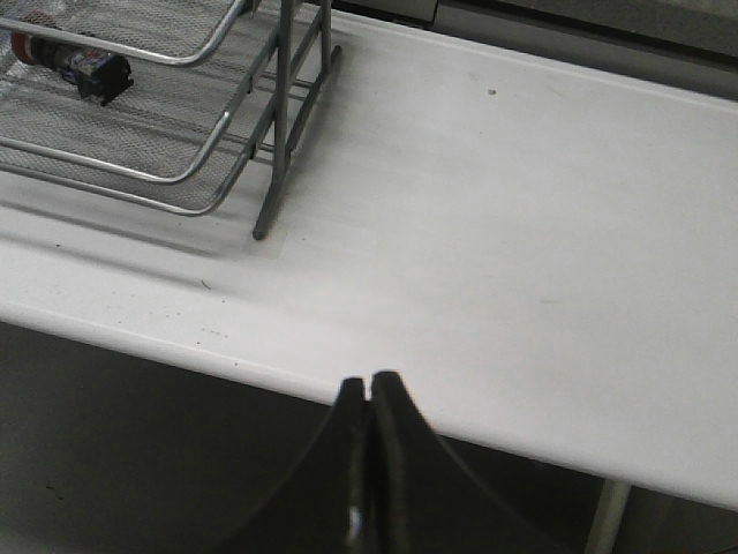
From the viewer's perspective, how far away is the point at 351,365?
16.11 inches

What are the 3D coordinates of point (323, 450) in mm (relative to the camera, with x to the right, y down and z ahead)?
(-6, 27, 83)

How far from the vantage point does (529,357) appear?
43.1 centimetres

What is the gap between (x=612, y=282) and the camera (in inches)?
19.06

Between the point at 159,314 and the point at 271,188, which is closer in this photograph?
the point at 159,314

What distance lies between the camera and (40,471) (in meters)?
1.010

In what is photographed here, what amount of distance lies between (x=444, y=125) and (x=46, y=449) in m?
0.922

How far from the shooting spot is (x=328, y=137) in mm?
552

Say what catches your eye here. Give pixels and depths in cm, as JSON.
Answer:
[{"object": "rack", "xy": [174, 103], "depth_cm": 54.0}, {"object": "button", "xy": [72, 60], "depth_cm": 38.2}]

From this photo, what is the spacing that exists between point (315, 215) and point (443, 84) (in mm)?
240

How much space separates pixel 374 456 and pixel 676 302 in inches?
18.31

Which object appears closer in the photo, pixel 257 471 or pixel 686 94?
pixel 686 94

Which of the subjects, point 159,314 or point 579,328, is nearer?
point 159,314

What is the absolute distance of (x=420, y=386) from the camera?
0.406 metres

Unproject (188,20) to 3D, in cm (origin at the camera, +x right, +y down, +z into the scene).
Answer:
(-11.1, -15.3, 36.0)

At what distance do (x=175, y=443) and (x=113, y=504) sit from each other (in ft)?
0.446

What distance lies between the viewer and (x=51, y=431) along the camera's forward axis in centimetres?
104.4

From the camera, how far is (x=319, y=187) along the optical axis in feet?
1.676
